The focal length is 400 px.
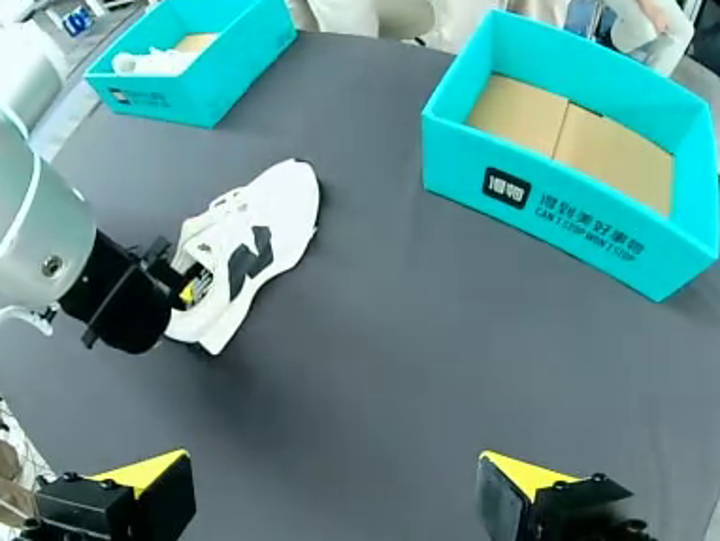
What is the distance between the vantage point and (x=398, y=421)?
41.8cm

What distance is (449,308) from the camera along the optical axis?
46.3cm

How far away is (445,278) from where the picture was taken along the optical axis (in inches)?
18.85

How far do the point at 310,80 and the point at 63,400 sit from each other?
708mm

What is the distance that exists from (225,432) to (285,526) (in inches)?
5.45

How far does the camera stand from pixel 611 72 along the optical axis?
466mm

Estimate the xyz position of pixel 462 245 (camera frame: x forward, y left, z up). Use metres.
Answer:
(0.493, -0.131, 0.033)

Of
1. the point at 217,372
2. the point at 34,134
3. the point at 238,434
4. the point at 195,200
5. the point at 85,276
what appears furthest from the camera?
the point at 34,134

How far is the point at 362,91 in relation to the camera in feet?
2.087

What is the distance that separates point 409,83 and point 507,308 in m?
0.418

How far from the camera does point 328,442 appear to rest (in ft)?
1.373

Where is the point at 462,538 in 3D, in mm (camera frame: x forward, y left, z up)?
(353, -119, -290)

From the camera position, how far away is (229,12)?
0.726m

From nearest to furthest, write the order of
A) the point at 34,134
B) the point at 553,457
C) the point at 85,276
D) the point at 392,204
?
the point at 85,276, the point at 553,457, the point at 392,204, the point at 34,134

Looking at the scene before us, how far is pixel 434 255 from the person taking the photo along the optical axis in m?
0.493

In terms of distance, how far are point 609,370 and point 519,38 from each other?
50.5 cm

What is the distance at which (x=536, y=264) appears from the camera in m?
0.469

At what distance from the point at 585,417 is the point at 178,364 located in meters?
0.523

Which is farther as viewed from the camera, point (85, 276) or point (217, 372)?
point (217, 372)

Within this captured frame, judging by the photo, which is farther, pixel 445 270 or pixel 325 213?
pixel 325 213

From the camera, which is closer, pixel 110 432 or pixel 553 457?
pixel 553 457

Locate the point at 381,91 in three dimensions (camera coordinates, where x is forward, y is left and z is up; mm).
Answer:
(631, -40, 308)

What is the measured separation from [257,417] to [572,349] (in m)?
0.389
